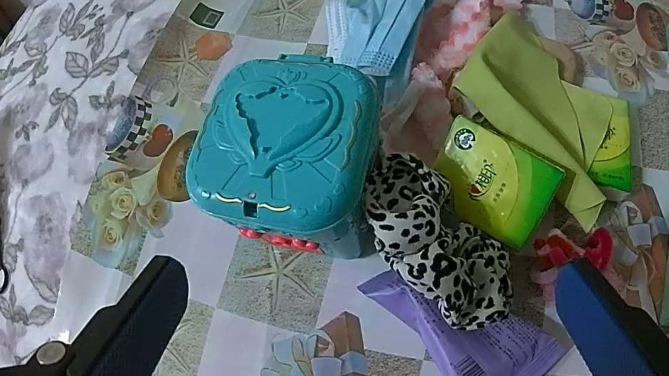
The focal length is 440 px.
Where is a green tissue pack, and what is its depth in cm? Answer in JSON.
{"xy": [502, 187], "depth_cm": 21.1}
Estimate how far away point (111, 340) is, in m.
0.067
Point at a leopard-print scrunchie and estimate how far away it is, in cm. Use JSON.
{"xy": [459, 267], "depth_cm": 17.6}
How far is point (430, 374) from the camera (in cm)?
20.4
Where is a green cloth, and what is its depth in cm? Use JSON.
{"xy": [510, 79], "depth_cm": 24.4}
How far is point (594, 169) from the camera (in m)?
0.224
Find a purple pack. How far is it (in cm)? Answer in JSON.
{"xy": [494, 363], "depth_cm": 18.4}
